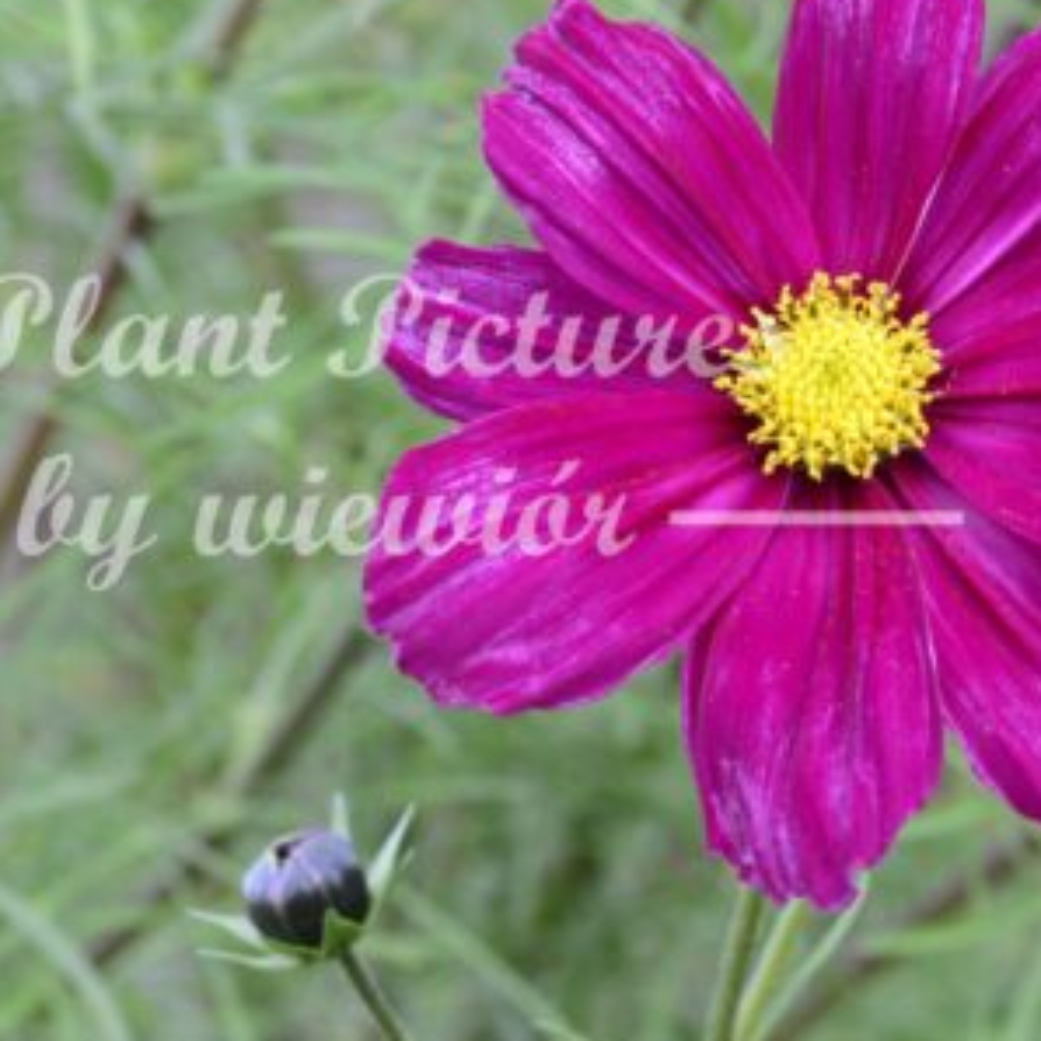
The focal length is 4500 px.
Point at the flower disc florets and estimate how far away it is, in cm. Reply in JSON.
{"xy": [833, 379], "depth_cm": 36.6}
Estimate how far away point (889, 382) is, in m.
0.369
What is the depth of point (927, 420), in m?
0.371
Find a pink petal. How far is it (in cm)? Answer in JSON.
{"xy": [557, 581], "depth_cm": 34.7}
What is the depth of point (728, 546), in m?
0.355
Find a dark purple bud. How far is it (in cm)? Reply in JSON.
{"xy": [305, 889], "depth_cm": 35.6}
